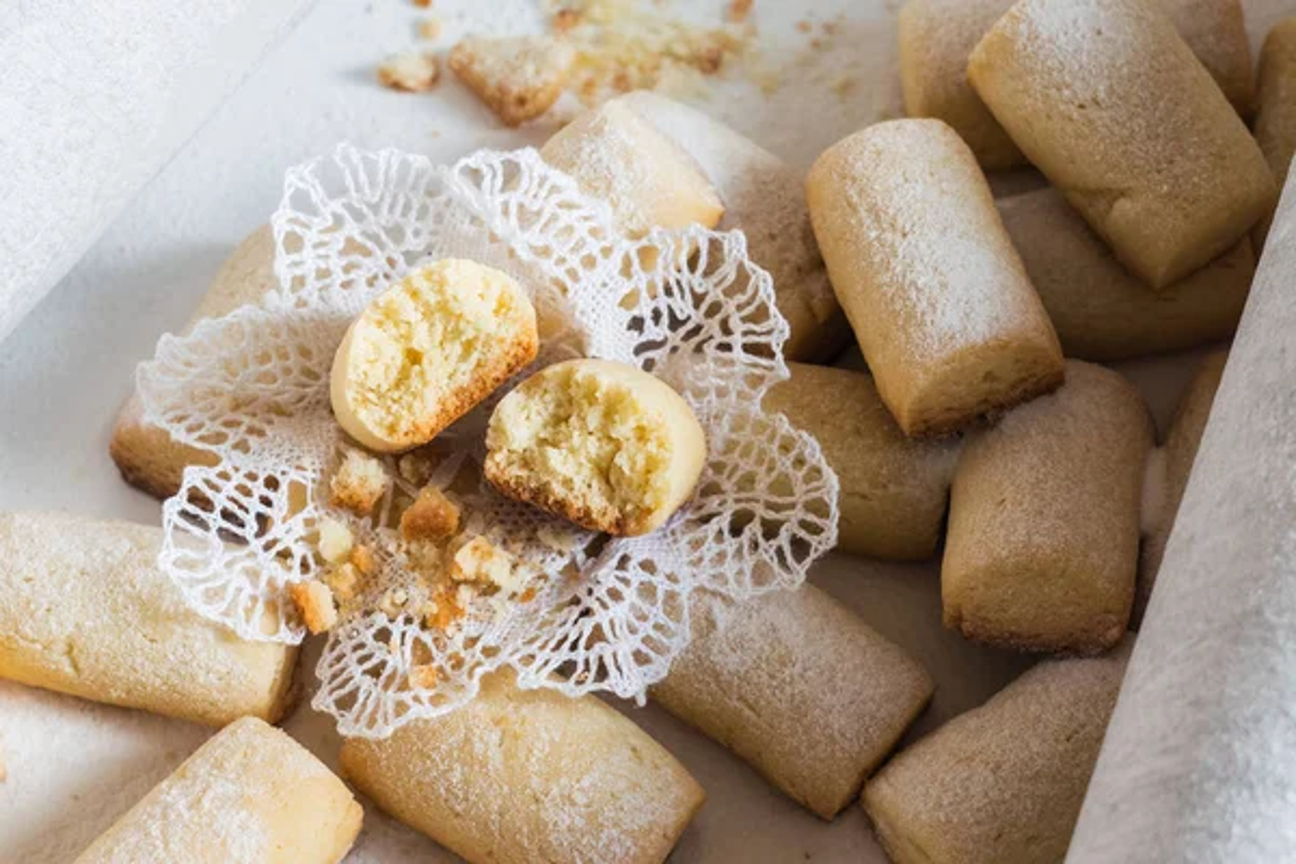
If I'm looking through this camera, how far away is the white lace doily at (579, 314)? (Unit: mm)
roughly 456 mm

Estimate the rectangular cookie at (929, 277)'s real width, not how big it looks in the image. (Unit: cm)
roughly 3.2 cm

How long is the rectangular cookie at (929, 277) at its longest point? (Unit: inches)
roughly 2.2 in

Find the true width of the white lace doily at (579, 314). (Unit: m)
roughly 0.124 m

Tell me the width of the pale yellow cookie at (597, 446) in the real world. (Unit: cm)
roughly 3.9 cm

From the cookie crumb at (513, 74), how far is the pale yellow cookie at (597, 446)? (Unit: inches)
roughly 4.2 in

